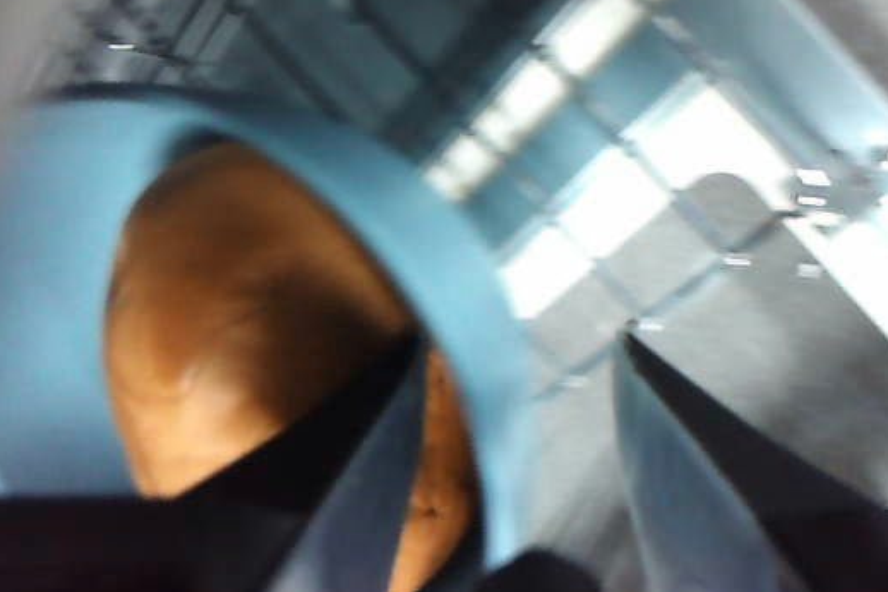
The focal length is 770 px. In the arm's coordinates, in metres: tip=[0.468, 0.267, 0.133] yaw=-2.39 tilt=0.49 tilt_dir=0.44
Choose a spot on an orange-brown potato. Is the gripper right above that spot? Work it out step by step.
Orange-brown potato: pixel (242, 325)
Going straight down, the gripper lands at: (527, 350)
Offset right in the picture ≈ -0.033 m
Offset up in the picture ≈ 0.010 m
Picture right, in the arm's axes = (cos(yaw), sin(yaw)) = (cos(-2.39), sin(-2.39)) = (-0.731, -0.683)
Picture up, in the arm's axes = (-sin(yaw), cos(yaw)) = (0.683, -0.731)
Move = offset right × picture right + offset up × picture up = -0.033 × (-0.731, -0.683) + 0.010 × (0.683, -0.731) = (0.031, 0.015) m
Target = tip + move = (0.468, 0.267) + (0.031, 0.015) = (0.499, 0.282) m
Length of the move = √(0.031² + 0.015²) = 0.034 m
Lined up (within 0.02 m)? 0.034 ≥ 0.02, so no
